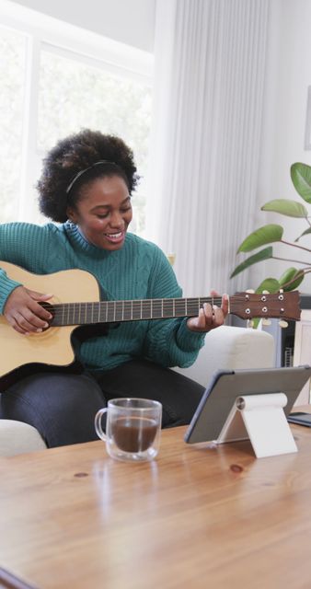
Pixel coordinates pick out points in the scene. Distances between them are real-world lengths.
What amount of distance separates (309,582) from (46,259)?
1373 mm

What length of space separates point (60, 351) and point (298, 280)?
1.86 metres

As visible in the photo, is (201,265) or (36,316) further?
(201,265)

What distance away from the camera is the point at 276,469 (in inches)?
43.9

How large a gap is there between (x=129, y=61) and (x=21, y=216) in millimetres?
1034

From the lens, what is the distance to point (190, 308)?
1.78 metres

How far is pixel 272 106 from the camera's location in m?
4.19

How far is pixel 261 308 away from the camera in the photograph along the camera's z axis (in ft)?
5.54

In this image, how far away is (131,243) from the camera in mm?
2068

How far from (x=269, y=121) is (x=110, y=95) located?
102 cm

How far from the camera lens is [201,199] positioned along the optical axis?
376cm

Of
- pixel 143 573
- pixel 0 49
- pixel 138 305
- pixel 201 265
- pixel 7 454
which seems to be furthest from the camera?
pixel 201 265

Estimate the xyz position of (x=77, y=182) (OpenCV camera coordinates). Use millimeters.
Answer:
(-215, -310, 2018)

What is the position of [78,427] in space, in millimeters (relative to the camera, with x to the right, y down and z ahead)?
(-165, 286, 1567)

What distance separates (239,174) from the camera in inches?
158

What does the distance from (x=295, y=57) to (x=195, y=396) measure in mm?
2893

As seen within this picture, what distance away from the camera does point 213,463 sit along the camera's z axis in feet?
3.68

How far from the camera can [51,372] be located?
1.78 meters

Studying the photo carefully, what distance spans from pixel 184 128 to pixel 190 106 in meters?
0.13

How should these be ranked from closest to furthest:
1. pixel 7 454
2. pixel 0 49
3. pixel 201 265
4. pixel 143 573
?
1. pixel 143 573
2. pixel 7 454
3. pixel 0 49
4. pixel 201 265

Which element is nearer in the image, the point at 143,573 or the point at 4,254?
the point at 143,573

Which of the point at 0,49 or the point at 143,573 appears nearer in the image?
the point at 143,573

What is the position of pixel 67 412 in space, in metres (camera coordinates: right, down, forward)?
(-0.19, 0.26, 1.58)
